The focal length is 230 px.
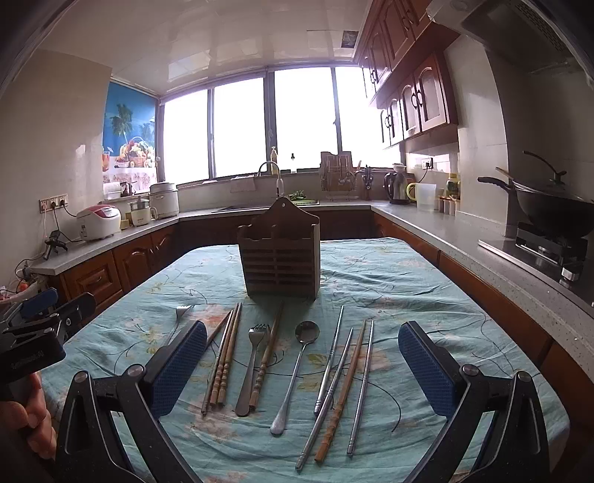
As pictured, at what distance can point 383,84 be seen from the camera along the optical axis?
118.7cm

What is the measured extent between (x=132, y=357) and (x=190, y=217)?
4.860 ft

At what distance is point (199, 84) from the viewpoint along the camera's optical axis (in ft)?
5.89

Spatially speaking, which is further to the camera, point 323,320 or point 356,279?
point 356,279

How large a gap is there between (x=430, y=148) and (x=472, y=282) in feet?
4.82

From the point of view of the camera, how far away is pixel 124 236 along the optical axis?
3.395 ft

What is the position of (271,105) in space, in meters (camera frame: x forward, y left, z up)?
(1.896, 0.294, 1.474)

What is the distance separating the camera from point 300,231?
438mm

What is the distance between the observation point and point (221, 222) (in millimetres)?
1537

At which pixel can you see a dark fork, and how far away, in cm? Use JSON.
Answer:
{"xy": [247, 385], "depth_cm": 22.5}

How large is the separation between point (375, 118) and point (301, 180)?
973 mm

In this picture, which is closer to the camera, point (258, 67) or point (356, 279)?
point (356, 279)

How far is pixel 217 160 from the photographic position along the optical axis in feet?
6.93

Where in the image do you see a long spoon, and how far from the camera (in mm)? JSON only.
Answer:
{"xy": [286, 399], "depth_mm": 206}

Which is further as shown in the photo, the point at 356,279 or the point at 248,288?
the point at 356,279

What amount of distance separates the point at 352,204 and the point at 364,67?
1369mm

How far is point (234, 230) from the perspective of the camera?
154.9 cm

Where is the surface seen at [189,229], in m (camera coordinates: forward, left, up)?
(1.567, 0.839, 0.195)

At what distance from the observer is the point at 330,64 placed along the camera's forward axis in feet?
5.53
